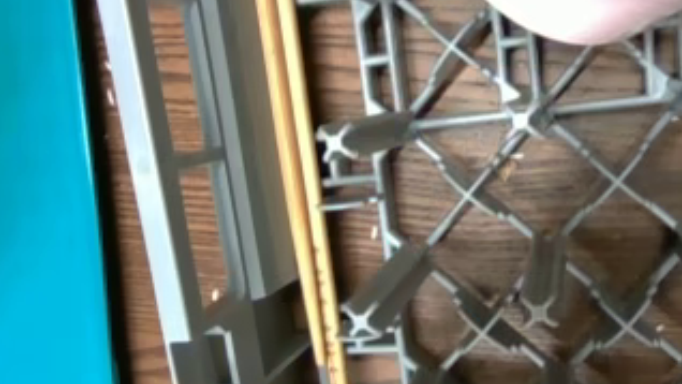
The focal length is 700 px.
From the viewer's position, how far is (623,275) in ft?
0.853

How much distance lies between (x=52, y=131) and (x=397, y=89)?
6.63 inches

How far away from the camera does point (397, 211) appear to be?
28.6 centimetres

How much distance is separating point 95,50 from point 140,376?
154 mm

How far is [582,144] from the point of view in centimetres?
25.2

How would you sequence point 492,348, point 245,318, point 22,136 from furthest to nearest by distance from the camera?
point 22,136 > point 492,348 > point 245,318

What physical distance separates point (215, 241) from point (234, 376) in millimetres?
95

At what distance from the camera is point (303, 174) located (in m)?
0.276

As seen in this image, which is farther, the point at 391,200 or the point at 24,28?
the point at 24,28

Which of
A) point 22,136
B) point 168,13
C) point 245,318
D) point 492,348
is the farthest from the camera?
point 22,136

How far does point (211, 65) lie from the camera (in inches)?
9.53

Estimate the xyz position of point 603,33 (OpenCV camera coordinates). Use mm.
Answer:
(74, -45, 192)

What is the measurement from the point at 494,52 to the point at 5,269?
0.259 metres

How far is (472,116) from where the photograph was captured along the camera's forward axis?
26.0cm

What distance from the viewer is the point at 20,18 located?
1.094ft

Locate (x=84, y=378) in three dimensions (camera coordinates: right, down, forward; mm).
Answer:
(-126, 93, 356)

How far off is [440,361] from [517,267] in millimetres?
52

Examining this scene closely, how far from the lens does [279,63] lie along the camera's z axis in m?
0.268

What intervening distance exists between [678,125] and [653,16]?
80mm

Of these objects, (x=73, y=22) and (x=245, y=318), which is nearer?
(x=245, y=318)

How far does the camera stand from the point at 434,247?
0.915 feet

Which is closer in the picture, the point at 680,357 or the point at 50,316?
the point at 680,357

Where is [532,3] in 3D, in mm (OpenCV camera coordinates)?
(51, -50, 183)
